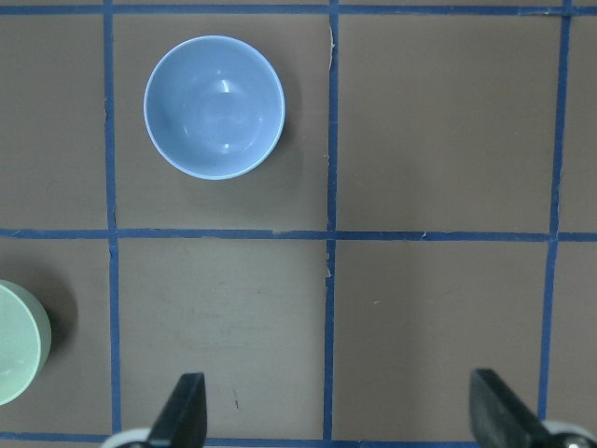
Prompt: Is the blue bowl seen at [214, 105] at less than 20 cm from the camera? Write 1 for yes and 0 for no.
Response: 0

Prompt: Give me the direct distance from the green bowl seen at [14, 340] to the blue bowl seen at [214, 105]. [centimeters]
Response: 34.1 cm

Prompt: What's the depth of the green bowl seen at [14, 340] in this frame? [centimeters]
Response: 47.9 cm

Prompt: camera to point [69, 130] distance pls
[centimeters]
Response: 47.1 cm

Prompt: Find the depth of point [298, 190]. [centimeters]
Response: 47.1 cm

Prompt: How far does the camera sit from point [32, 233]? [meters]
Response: 0.480 m

